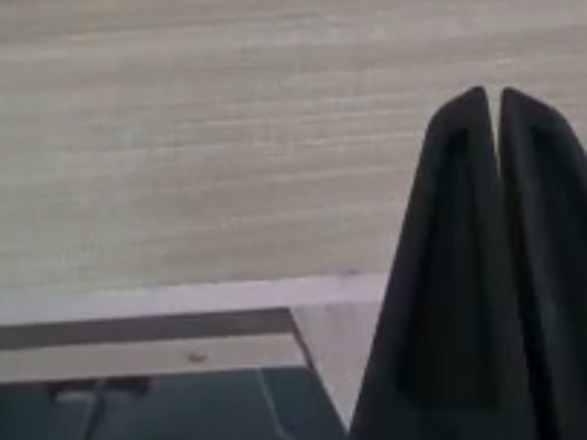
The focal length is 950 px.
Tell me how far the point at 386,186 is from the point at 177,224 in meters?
0.089

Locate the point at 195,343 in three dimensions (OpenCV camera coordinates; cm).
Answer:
(-4.7, 6.1, 49.3)

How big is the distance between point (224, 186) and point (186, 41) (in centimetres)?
8.0

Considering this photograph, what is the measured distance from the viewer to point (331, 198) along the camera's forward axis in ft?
1.323

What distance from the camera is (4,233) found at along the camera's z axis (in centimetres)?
42.0

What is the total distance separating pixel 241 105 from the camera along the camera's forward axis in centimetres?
42.9

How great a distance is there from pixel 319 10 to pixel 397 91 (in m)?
0.059

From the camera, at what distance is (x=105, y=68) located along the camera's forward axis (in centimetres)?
44.8

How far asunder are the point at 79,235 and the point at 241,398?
721 mm

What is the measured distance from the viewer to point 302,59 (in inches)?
17.09

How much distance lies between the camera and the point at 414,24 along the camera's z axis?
43.4 centimetres

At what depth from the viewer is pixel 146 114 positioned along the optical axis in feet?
1.423

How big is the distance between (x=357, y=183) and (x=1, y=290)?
0.153 meters

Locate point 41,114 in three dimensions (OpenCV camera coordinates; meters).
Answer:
(-0.111, -0.048, 0.442)

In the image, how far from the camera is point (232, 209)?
16.07 inches

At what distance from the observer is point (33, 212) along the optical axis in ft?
1.382

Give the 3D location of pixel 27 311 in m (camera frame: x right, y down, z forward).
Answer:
(-0.111, 0.038, 0.421)
